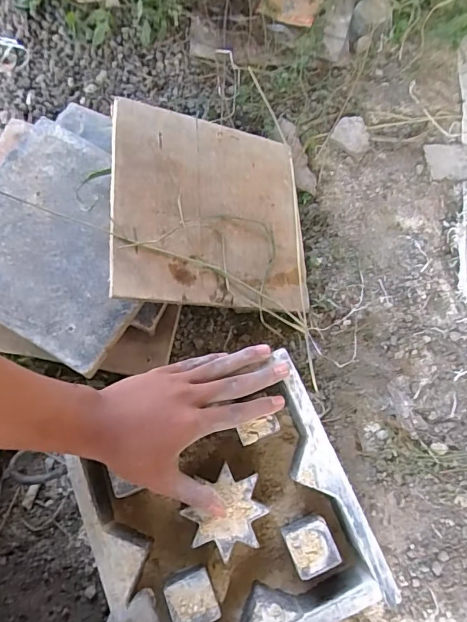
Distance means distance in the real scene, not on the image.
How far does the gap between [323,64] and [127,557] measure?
27.54 inches

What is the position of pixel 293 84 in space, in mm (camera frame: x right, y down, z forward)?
(88, -335, 655)

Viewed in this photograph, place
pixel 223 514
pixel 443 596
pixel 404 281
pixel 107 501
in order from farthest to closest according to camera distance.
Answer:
pixel 404 281, pixel 443 596, pixel 107 501, pixel 223 514

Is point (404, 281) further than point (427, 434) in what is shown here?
Yes

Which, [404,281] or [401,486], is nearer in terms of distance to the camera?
[401,486]

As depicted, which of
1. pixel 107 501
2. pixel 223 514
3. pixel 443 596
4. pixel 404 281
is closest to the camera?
pixel 223 514

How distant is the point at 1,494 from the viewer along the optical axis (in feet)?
1.695

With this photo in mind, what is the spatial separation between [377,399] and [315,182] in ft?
1.035

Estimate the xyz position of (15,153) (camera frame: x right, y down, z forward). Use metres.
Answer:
(-0.273, -0.198, 0.556)

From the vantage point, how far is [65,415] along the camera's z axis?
337 millimetres

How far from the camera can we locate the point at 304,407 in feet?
1.360

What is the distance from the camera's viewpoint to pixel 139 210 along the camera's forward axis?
494 mm

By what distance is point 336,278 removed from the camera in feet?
1.960

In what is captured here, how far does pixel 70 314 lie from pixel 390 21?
2.126 ft

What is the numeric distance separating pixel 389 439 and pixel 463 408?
10.5 centimetres

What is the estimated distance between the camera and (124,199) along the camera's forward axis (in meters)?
0.485

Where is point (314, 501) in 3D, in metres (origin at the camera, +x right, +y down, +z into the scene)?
(0.080, 0.188, 0.437)

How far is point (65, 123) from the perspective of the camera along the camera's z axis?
594mm

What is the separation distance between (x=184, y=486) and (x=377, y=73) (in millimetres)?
661

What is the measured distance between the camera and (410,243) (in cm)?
61.6

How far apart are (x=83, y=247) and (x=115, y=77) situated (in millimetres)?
319

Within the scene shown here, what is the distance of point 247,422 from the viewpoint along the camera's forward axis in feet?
1.331

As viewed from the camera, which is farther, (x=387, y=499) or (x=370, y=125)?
(x=370, y=125)
